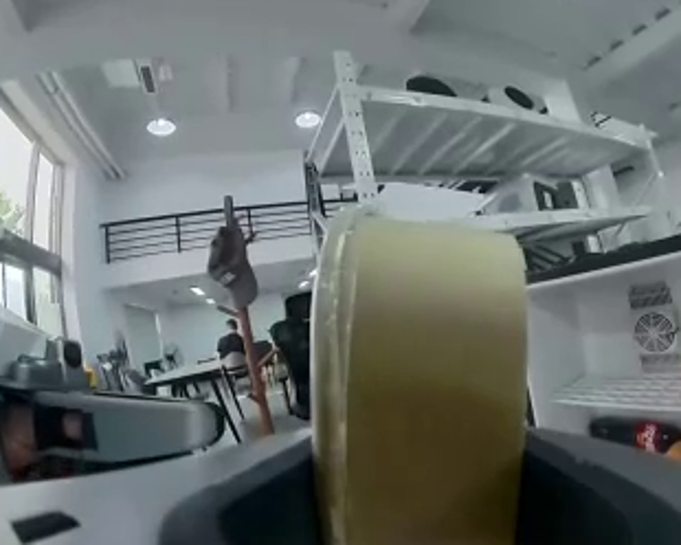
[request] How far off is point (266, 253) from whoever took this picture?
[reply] About 6524 mm
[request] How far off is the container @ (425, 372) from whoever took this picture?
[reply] About 72 mm
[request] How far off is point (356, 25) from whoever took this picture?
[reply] About 1552 mm
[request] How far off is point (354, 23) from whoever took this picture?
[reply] About 1549 mm
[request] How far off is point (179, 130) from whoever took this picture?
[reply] About 5469 mm
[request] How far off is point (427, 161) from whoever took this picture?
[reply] About 1448 mm
